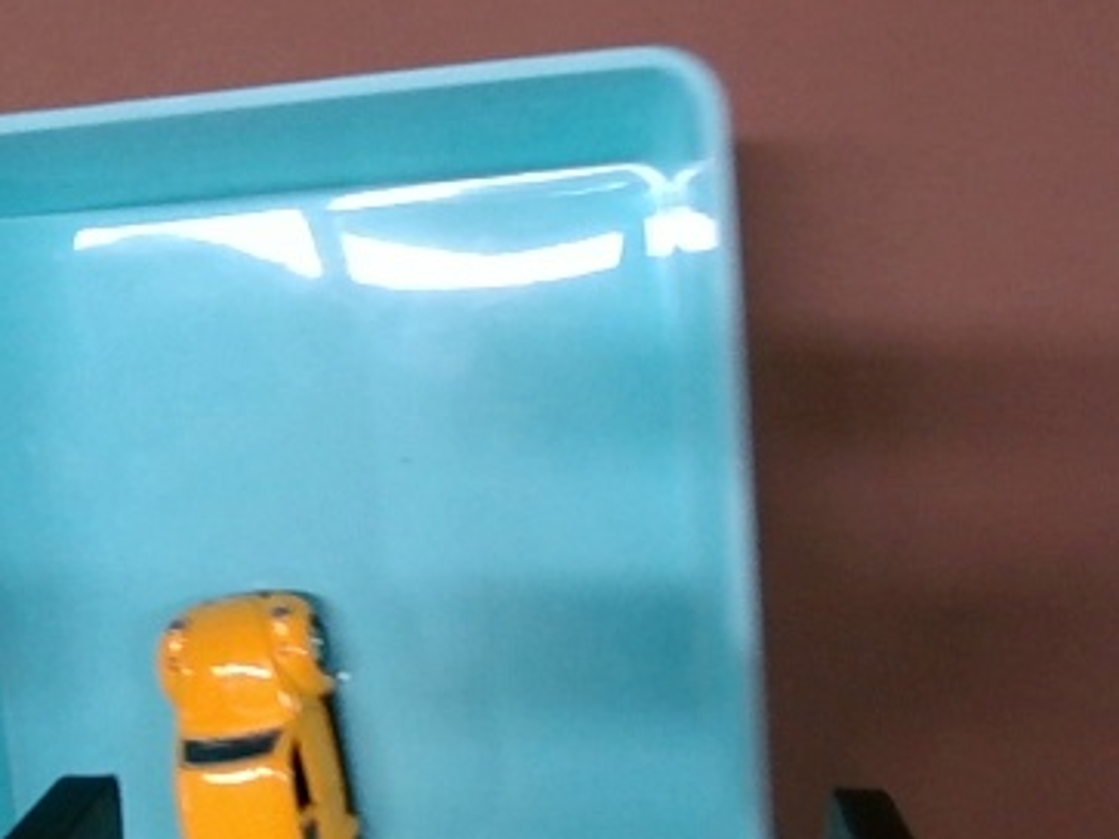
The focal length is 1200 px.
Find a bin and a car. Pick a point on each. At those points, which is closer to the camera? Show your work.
Bin: at (741, 578), depth ~ 28.6 cm
Car: at (266, 769), depth ~ 33.4 cm
Compare the depths: 28.6 < 33.4
Closer: bin
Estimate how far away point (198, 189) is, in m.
0.35
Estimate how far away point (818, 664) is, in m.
0.36
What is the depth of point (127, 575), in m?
0.37
